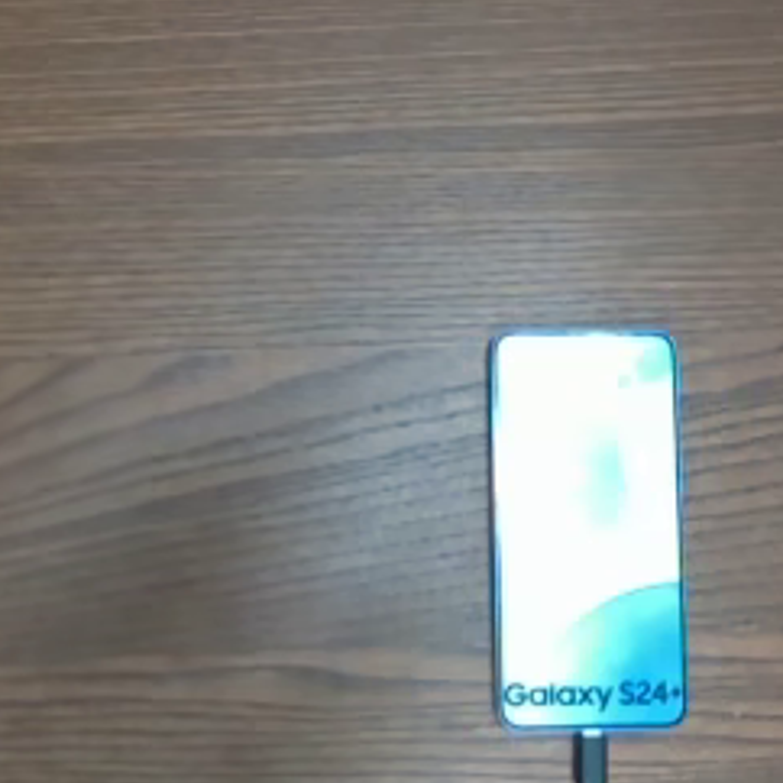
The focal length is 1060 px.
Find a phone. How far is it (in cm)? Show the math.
Location: (587, 399)
Edges: (584, 333), (591, 725)
Size in pixels = √((591 − 584)² + (725 − 333)²) = 392 px
True size ≈ 15.4 cm
Depth = focal length × true size / size in pixels = 1060 × 15.4 / 392 = 41.6 cm
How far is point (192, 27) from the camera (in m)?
0.436
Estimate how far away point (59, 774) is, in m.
0.407
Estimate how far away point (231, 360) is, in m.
0.425
